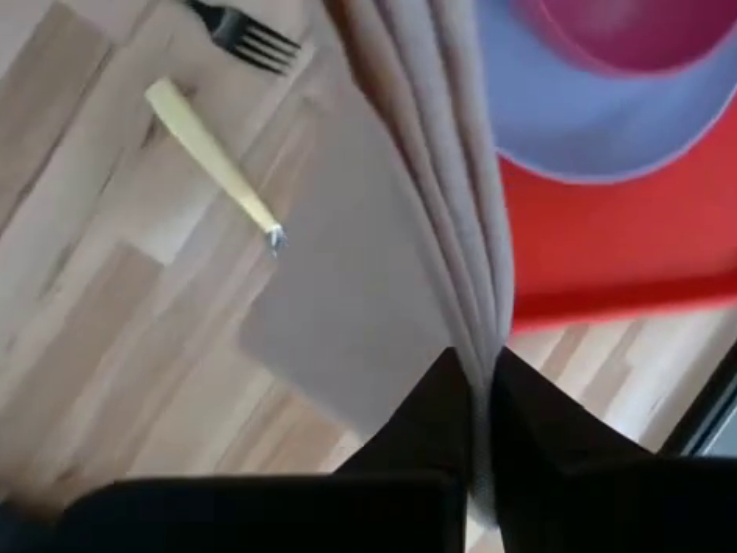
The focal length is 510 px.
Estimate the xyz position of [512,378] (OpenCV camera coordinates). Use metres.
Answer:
(0.024, 0.017, 0.082)

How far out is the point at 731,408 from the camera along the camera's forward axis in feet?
1.276

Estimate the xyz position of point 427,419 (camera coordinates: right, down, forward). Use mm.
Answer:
(8, 20, 70)

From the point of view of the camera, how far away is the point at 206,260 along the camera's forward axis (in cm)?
34.6

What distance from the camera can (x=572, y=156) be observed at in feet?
1.129

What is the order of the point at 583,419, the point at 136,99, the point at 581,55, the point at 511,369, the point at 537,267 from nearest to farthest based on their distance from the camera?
1. the point at 583,419
2. the point at 511,369
3. the point at 581,55
4. the point at 136,99
5. the point at 537,267

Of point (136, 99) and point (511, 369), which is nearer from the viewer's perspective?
point (511, 369)

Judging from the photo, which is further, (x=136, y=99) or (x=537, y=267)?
(x=537, y=267)

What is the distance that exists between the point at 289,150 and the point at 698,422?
389 mm

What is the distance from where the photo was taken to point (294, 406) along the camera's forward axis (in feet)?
1.196

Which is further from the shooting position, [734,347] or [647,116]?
[734,347]

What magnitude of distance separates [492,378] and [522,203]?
0.302m

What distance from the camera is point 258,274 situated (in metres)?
0.350

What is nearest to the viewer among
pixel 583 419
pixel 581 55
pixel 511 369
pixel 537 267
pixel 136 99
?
pixel 583 419

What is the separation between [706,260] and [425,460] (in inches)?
16.81

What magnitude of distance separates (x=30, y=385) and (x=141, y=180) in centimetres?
14.9

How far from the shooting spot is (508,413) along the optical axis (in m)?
0.073

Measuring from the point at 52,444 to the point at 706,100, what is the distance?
505 millimetres

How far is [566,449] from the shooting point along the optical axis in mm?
59

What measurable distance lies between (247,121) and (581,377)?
0.312m

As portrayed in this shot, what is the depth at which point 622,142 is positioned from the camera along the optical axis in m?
0.346

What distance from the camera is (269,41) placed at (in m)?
0.332

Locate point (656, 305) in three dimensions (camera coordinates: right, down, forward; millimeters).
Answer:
(223, 22, 368)
